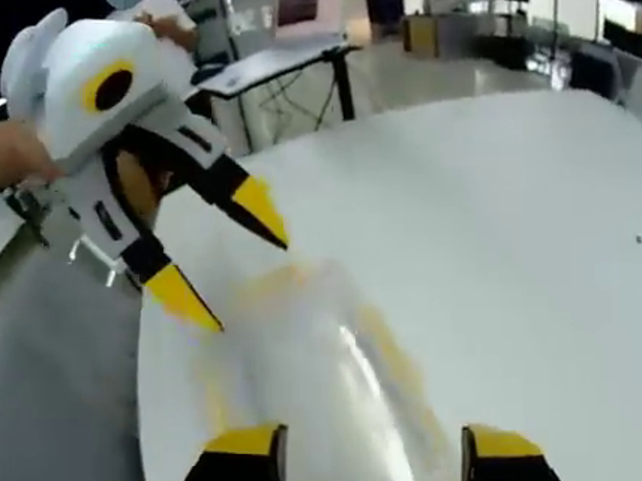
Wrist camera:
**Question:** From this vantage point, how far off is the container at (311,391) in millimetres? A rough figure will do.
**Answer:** about 224mm

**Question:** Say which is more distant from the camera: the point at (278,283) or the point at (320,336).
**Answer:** the point at (278,283)

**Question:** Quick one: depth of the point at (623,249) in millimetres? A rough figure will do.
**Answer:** about 234mm

